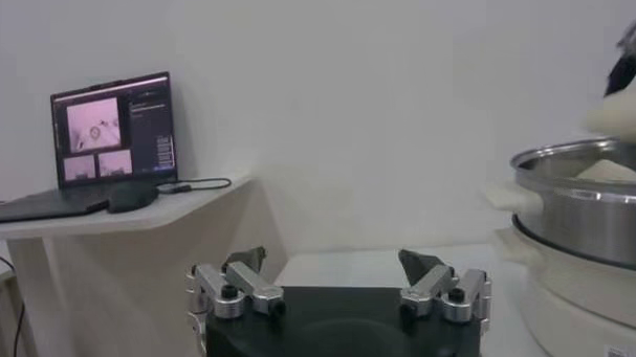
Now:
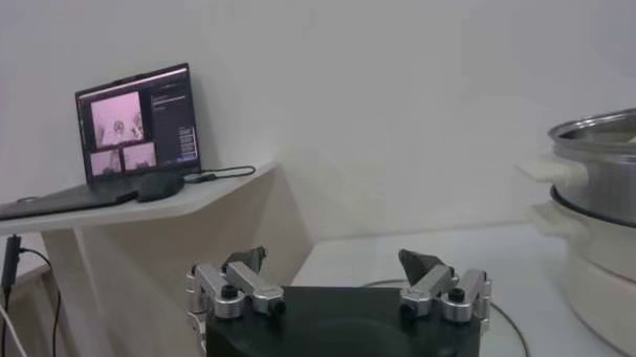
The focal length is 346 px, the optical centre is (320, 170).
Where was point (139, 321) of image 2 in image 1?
[108, 331]
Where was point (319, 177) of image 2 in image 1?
[296, 191]
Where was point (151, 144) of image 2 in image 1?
[127, 152]
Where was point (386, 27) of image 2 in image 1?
[365, 47]
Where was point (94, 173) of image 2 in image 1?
[67, 178]
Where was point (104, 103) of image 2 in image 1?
[80, 107]
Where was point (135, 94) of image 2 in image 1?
[113, 100]
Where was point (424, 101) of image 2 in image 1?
[401, 120]
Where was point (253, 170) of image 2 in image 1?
[228, 182]
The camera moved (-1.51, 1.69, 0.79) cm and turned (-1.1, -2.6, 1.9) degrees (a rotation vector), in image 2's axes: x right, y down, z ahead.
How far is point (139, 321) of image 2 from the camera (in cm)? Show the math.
Same point in image 1: (108, 331)
Lens distortion: small
Without the rotation = (108, 331) rotated by (1.1, 2.6, -1.9) degrees = (136, 325)
Parallax in y = 325 - 321 = 4 px, too small to triangulate
Depth by eye ≈ 102.9 cm
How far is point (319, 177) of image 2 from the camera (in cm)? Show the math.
Same point in image 1: (296, 191)
Lens distortion: small
Without the rotation = (296, 191) rotated by (1.1, 2.6, -1.9) degrees = (312, 185)
Parallax in y = 185 - 177 = 8 px, too small to triangulate
Depth by eye ≈ 78.6 cm
